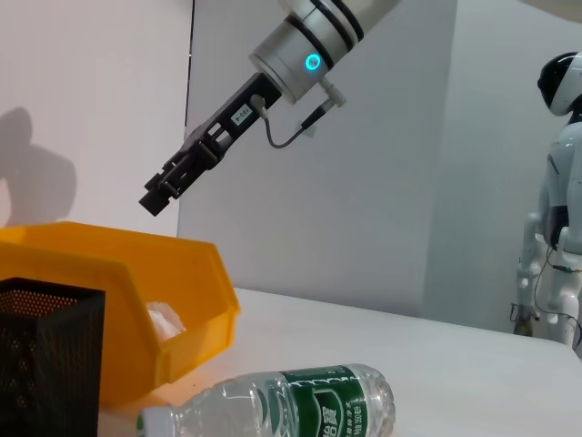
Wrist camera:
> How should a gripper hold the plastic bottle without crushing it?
Gently, around its middle
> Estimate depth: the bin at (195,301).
53.6 cm
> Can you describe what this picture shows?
A robot arm with a black gripper reaches over a white table holding a yellow-orange bin, a black mesh container and a clear plastic bottle with a green label, with part of a white robot at the right.
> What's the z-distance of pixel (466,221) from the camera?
265.2 cm
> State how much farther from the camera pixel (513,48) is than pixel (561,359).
184.0 cm
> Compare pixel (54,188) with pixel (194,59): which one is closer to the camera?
pixel (54,188)
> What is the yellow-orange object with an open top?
A plastic storage bin
